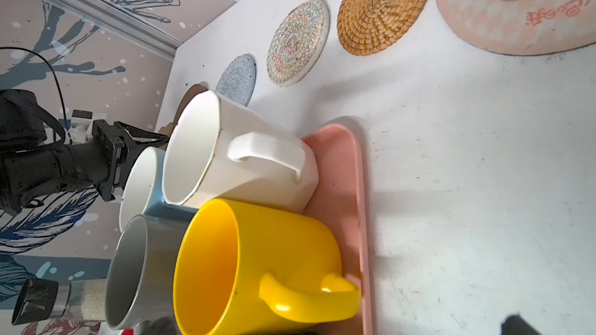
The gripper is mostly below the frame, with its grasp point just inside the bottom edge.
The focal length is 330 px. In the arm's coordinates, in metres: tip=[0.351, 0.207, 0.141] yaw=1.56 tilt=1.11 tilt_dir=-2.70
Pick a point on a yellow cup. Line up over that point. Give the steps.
Yellow cup: pixel (258, 262)
Spot straight below the gripper: (488, 325)
Offset right in the picture: about -0.094 m
Offset up in the picture: about 0.032 m
Picture right, in the arm's axes = (cos(yaw), sin(yaw)) = (cos(1.56), sin(1.56)) = (0.011, 1.000)
Picture up, in the arm's axes = (-sin(yaw), cos(yaw)) = (-1.000, 0.011)
Move = offset right * picture right + offset up * picture up = -0.094 * (0.011, 1.000) + 0.032 * (-1.000, 0.011) = (-0.033, -0.094) m
Target = tip + move = (0.351, 0.207) + (-0.033, -0.094) = (0.318, 0.113) m
Length of the move = sqrt((-0.033)^2 + (-0.094)^2) = 0.100 m
Lined up already (within 0.02 m)? 0.100 >= 0.02, so no
